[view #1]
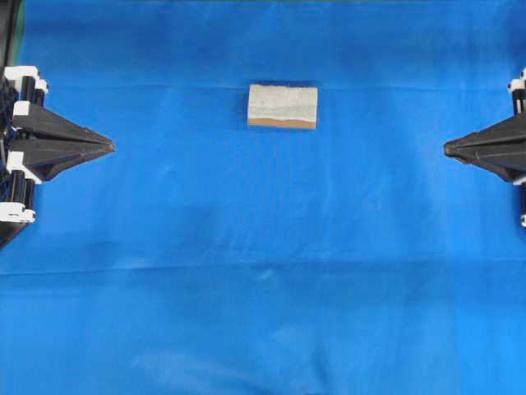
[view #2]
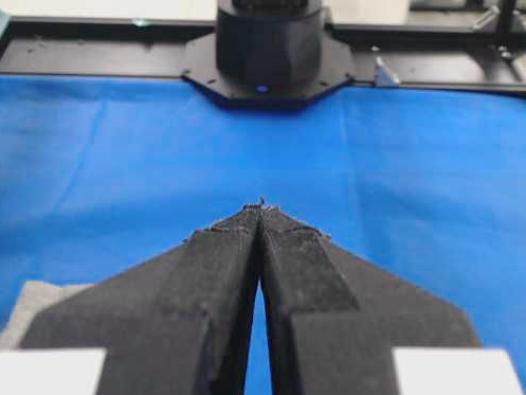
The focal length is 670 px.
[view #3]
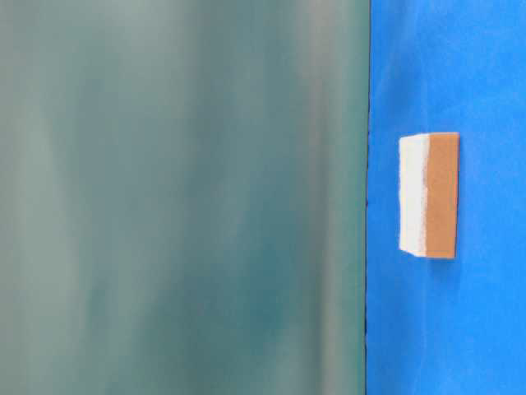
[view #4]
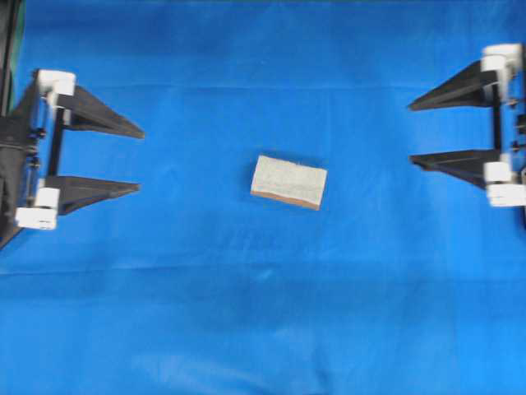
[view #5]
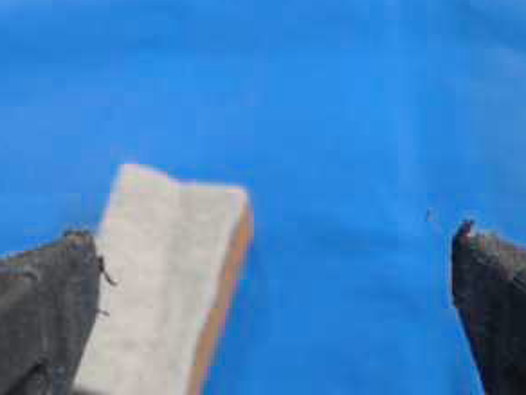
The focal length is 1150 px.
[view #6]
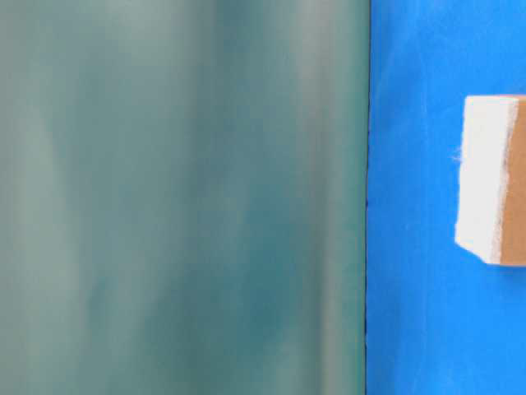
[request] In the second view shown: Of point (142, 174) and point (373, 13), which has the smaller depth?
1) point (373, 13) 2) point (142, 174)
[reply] 2)
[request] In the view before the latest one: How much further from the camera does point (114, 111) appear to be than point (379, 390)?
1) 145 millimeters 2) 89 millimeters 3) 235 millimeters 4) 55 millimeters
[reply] 2)
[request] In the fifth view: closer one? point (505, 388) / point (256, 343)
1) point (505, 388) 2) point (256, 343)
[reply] 1)
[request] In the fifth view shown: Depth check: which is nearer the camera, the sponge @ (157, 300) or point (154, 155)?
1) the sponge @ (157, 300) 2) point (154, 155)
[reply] 1)
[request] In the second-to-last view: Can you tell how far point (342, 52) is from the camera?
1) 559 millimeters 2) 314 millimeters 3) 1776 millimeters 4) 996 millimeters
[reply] 1)
